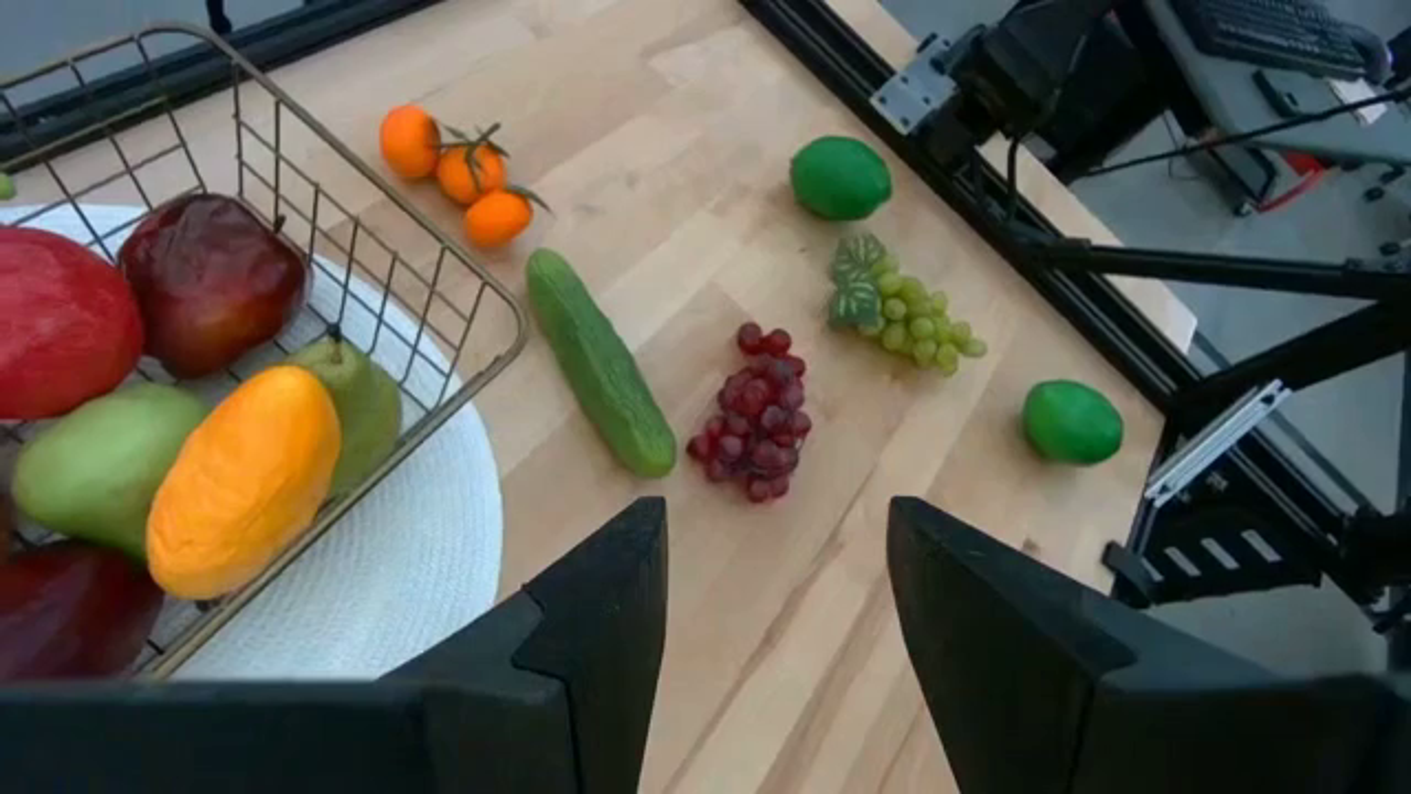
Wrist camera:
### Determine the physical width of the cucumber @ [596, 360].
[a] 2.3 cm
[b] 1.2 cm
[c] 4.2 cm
c

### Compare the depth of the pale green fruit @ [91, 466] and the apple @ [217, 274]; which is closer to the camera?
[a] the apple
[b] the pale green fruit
b

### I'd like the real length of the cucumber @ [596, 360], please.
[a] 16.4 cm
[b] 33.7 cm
a

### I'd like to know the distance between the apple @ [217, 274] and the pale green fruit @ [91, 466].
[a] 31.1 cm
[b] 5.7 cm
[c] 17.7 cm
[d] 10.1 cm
d

